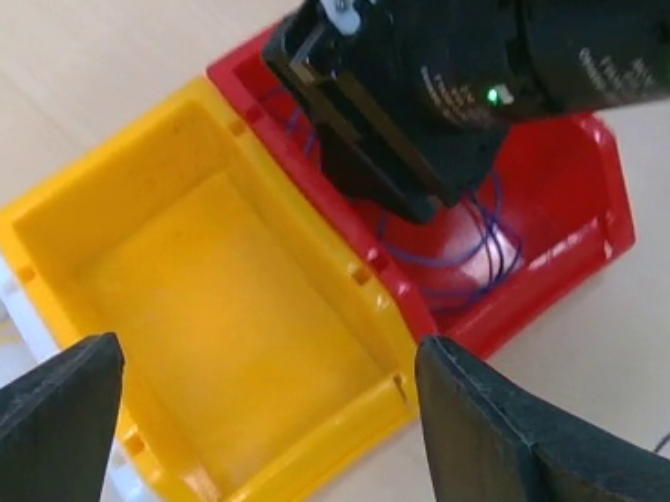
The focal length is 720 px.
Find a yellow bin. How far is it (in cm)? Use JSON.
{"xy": [267, 345], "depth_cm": 36.8}
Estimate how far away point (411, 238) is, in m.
0.378
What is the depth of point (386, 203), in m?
0.316
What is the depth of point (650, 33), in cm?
17.5
